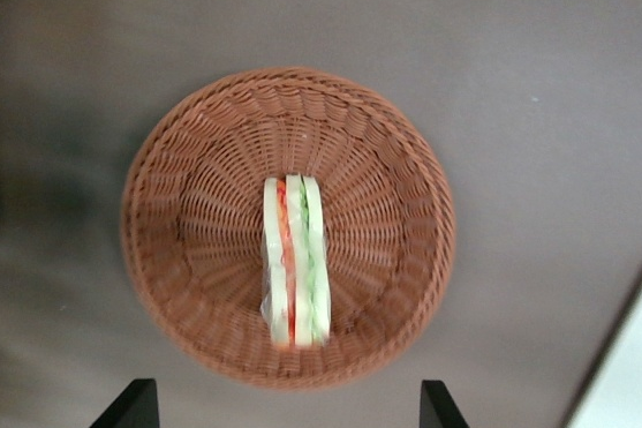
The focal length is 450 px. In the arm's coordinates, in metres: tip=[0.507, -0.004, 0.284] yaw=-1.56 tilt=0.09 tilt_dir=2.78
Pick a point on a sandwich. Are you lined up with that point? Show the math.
Sandwich: at (296, 263)
Going straight down, the gripper lands at: (318, 238)
Offset right in the picture ≈ -0.017 m
Offset up in the picture ≈ -0.016 m
Picture right, in the arm's axes = (cos(yaw), sin(yaw)) = (cos(-1.56), sin(-1.56)) = (0.011, -1.000)
Picture up, in the arm's axes = (-sin(yaw), cos(yaw)) = (1.000, 0.011)
Move = offset right · picture right + offset up · picture up = -0.017 · (0.011, -1.000) + (-0.016) · (1.000, 0.011) = (-0.016, 0.017) m
New position = tip + move = (0.507, -0.004) + (-0.016, 0.017) = (0.491, 0.013) m
Distance to move = √((-0.016)² + 0.017²) = 0.023 m
Lined up (within 0.02 m)? 0.023 ≥ 0.02, so no
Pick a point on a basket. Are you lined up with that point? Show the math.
Basket: at (184, 225)
Going straight down, the gripper lands at: (318, 238)
Offset right in the picture ≈ -0.134 m
Offset up in the picture ≈ -0.001 m
Picture right, in the arm's axes = (cos(yaw), sin(yaw)) = (cos(-1.56), sin(-1.56)) = (0.011, -1.000)
Picture up, in the arm's axes = (-sin(yaw), cos(yaw)) = (1.000, 0.011)
Move = offset right · picture right + offset up · picture up = -0.134 · (0.011, -1.000) + (-0.001) · (1.000, 0.011) = (-0.002, 0.134) m
New position = tip + move = (0.507, -0.004) + (-0.002, 0.134) = (0.505, 0.130) m
Distance to move = √((-0.002)² + 0.134²) = 0.134 m
Lined up (within 0.02 m)? 0.134 ≥ 0.02, so no
